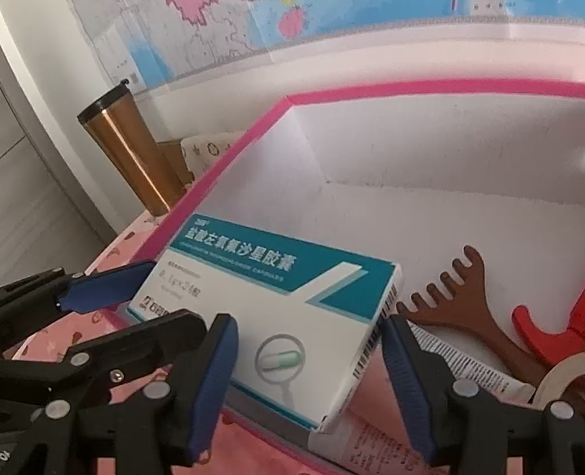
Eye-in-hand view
Query: Which has the lower depth value, the brown comb-like scraper @ (462, 305) or the white tube @ (477, 370)?
Result: The white tube
Query: What depth does the camera see the copper tumbler @ (130, 152) at in cm?
Result: 42.8 centimetres
Query: Let me know how far beyond the spot at (466, 310) the spot at (105, 30) sits along the viewing direction. Answer in cm.
Result: 28.9 centimetres
Query: Which one is less deep in the scene, the spot at (332, 316) or the spot at (121, 318)?
Result: The spot at (332, 316)
Query: The spot at (496, 349): more than 32 centimetres from the lens or not? Reply YES or NO.
Result: NO
Query: Along the viewing direction, how far away is the spot at (262, 180) in cm?
Result: 29.2 centimetres
Query: What's the depth of the spot at (291, 110) in this frame in cm?
Result: 30.3 centimetres
